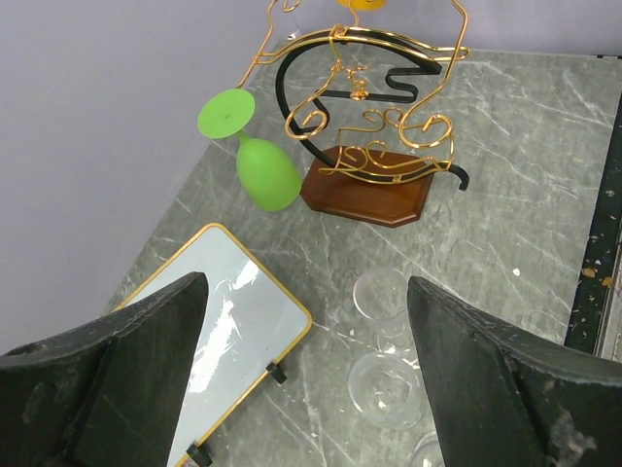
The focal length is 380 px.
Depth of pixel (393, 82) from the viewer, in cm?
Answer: 43.8 cm.
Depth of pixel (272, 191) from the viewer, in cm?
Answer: 54.0 cm.
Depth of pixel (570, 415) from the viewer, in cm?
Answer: 5.6 cm.
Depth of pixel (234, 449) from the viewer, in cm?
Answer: 52.3 cm.
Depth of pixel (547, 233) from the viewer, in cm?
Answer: 53.4 cm.
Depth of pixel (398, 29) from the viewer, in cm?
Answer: 81.2 cm.
